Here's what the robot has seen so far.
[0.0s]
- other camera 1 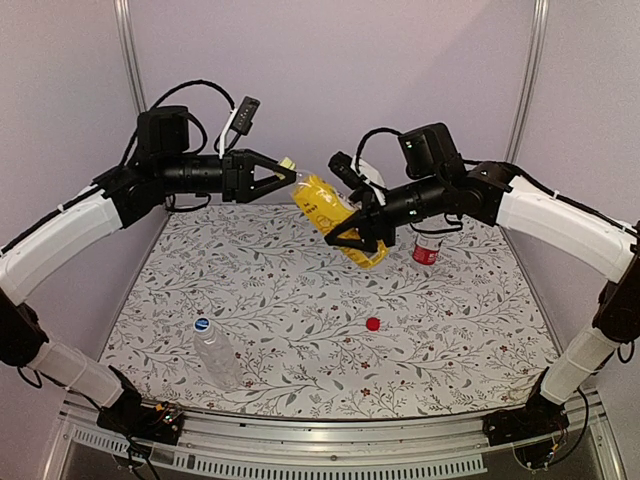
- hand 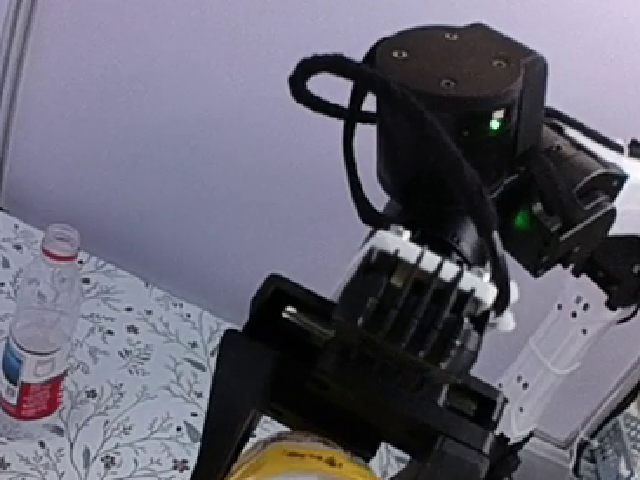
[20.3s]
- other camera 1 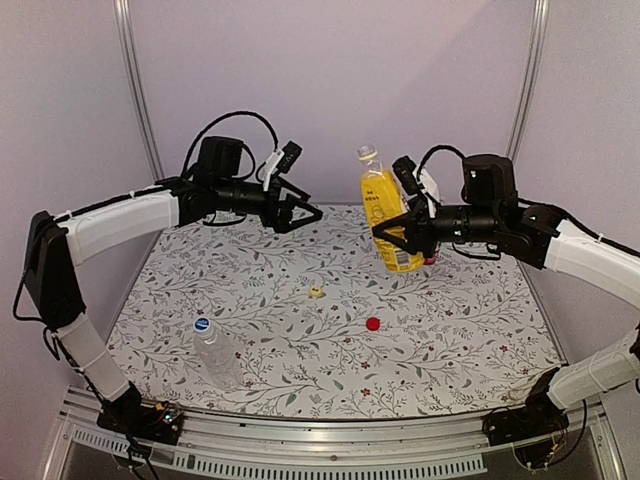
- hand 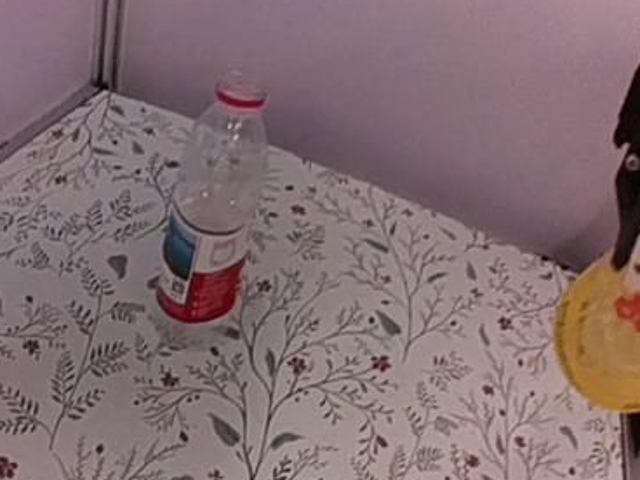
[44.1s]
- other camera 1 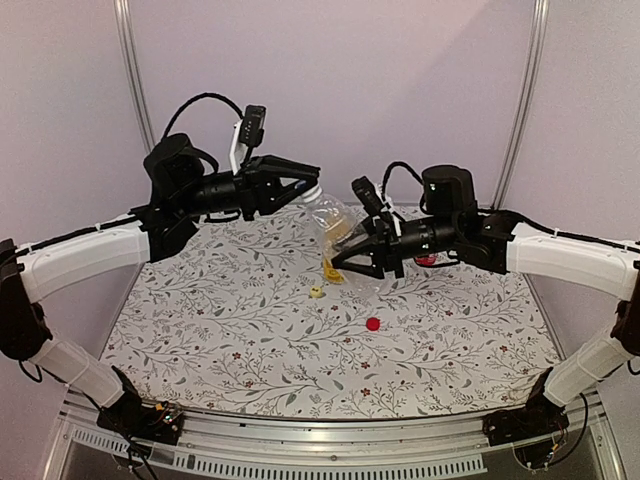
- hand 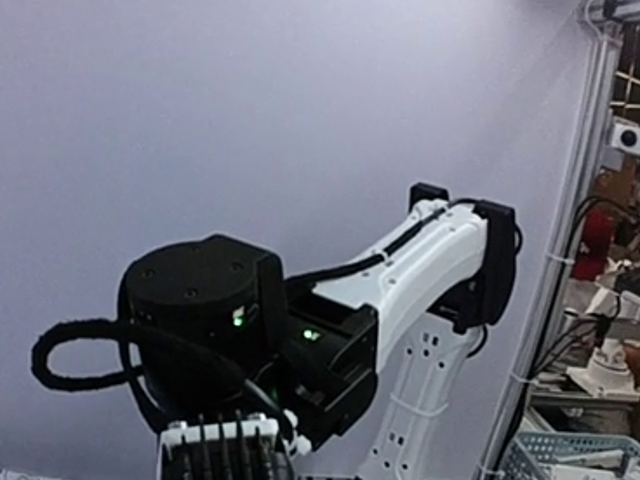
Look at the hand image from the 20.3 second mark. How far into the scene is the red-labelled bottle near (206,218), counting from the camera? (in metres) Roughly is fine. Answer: Approx. 0.38 m
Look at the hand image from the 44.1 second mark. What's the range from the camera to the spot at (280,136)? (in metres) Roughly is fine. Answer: Approx. 0.70 m
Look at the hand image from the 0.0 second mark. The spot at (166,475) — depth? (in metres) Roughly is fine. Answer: Approx. 0.55 m
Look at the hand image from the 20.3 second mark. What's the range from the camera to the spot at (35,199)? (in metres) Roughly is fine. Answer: Approx. 0.55 m
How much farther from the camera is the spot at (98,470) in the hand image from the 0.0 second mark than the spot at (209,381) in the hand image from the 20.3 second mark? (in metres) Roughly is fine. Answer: 0.07 m
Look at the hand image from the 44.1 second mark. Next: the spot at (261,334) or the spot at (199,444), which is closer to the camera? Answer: The spot at (199,444)
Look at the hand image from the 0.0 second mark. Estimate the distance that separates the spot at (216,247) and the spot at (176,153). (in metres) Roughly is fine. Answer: Approx. 0.14 m
